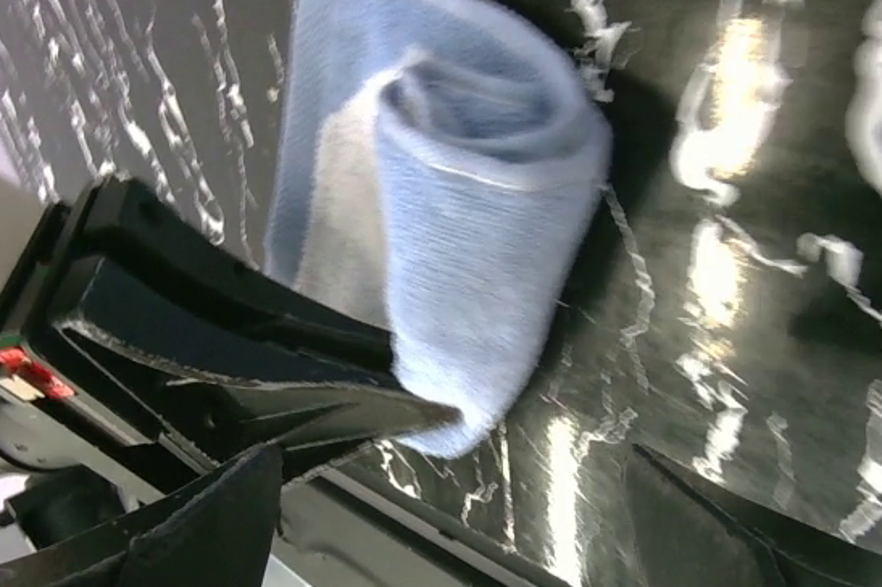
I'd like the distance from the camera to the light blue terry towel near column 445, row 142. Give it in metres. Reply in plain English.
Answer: The depth is 0.162 m.
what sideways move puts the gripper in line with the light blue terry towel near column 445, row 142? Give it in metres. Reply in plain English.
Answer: That's 0.001 m left.
